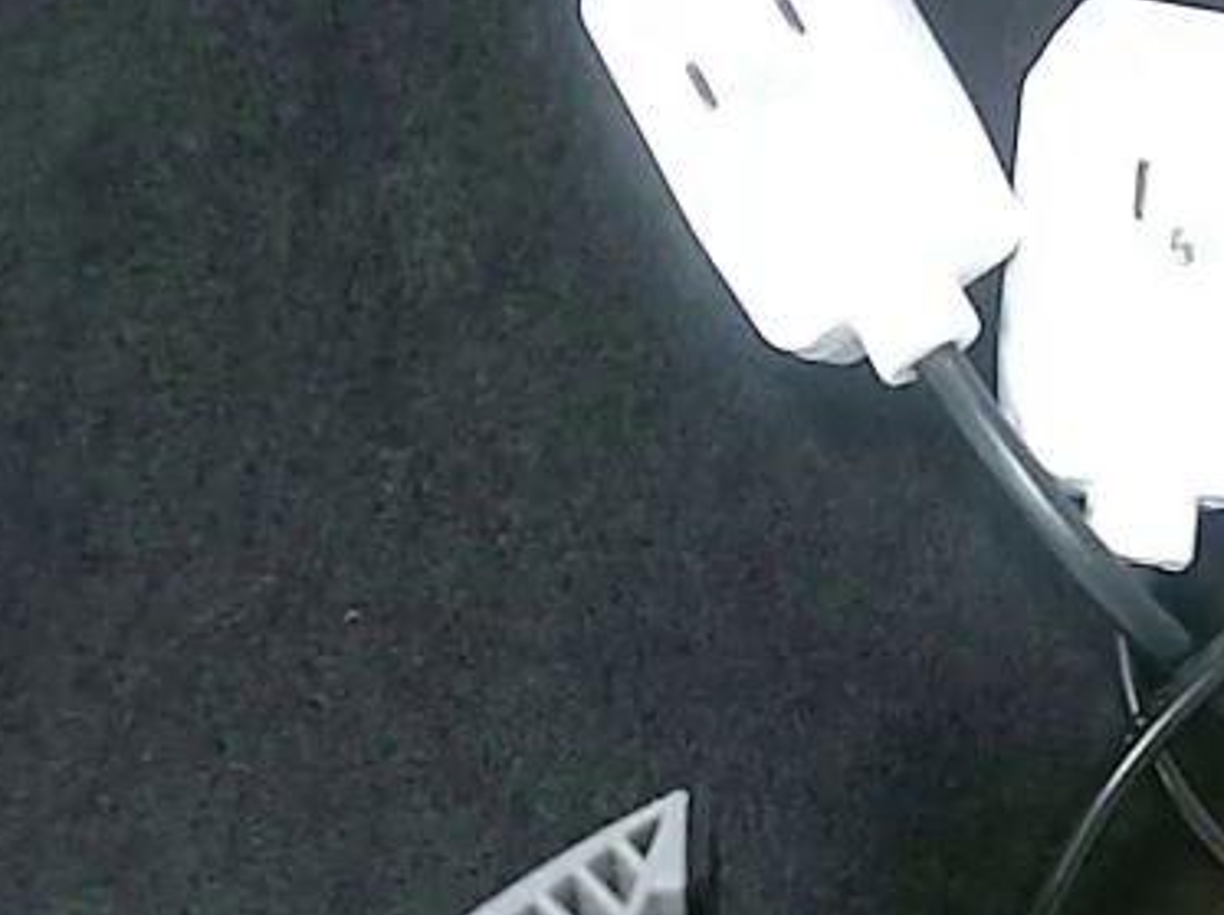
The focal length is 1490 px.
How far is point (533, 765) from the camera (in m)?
0.162
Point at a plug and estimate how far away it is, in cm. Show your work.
Position in the image: (805, 119)
Endpoints: (673, 195), (936, 47)
Apparent size = sqrt((936 - 673)^2 + (195 - 47)^2) = 302 px
True size ≈ 3.2 cm
Depth = focal length * true size / apparent size = 1490 * 3.2 / 302 = 15.8 cm
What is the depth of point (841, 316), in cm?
15.3
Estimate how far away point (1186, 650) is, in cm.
15.2
